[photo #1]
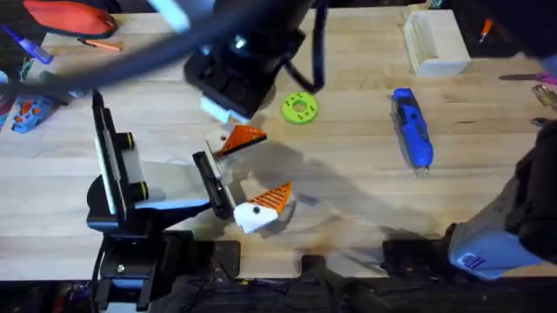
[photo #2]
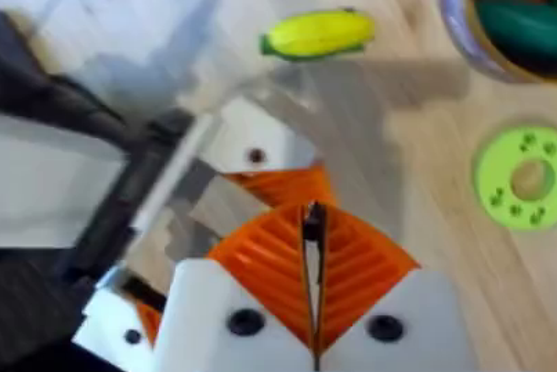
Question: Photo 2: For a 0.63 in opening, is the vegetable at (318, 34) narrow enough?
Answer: No.

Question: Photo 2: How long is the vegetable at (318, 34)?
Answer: Around 4 in.

